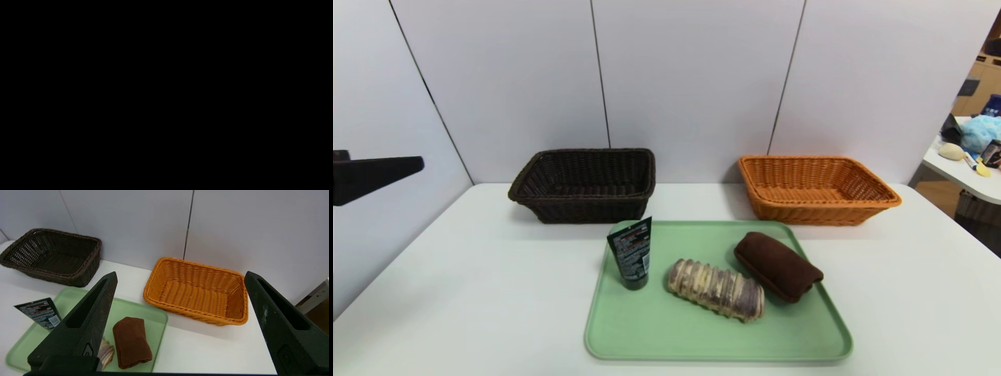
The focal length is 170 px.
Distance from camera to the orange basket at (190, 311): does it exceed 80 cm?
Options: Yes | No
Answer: No
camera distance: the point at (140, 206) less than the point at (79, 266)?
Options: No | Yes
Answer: Yes
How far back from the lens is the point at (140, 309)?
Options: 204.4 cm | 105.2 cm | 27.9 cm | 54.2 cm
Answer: 54.2 cm
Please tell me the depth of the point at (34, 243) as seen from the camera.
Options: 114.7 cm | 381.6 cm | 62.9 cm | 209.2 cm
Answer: 62.9 cm
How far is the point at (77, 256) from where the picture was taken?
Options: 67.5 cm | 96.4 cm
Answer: 67.5 cm
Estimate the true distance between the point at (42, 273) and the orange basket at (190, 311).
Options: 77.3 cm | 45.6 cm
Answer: 45.6 cm
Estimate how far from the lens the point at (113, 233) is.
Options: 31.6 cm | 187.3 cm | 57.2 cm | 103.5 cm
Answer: 57.2 cm
